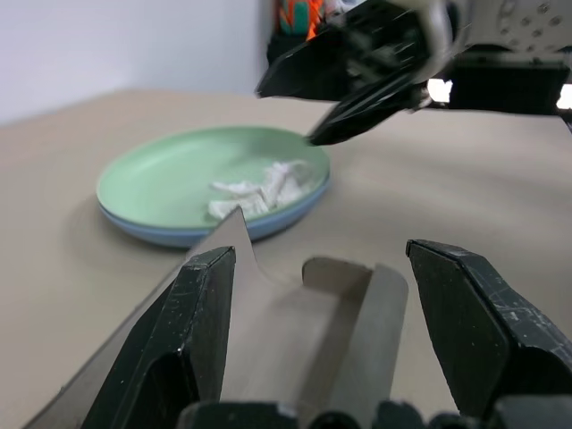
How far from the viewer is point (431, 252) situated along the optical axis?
0.297 ft

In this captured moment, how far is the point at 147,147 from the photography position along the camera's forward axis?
36.7 centimetres

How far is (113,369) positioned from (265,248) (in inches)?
7.41

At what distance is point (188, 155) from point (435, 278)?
1.100 ft

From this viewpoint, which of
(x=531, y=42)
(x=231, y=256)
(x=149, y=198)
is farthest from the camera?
(x=149, y=198)

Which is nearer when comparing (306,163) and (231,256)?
(231,256)

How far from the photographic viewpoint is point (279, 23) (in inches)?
43.11

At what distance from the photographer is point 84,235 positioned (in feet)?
0.889

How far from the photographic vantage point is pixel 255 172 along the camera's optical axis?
0.345m

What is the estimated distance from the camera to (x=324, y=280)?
21.2 centimetres

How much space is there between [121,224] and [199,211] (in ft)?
0.204

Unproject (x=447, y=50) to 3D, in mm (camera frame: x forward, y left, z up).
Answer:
(216, -99, 104)

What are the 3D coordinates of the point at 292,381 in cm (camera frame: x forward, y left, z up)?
(16.7, -0.3, -7.7)

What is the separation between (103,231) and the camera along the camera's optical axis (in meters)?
0.276

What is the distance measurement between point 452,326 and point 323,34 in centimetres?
22.8

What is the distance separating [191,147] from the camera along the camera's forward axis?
15.37 inches

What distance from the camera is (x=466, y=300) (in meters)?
0.072

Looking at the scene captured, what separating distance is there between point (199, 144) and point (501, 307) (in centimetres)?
37.1

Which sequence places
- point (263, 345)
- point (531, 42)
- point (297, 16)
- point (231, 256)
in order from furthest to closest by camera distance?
point (297, 16) > point (531, 42) > point (263, 345) > point (231, 256)

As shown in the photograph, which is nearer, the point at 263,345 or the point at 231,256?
the point at 231,256

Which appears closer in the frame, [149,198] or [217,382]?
[217,382]

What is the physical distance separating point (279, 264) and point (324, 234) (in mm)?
45

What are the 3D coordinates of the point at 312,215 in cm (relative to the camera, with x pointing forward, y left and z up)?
(27.9, -2.0, 0.2)
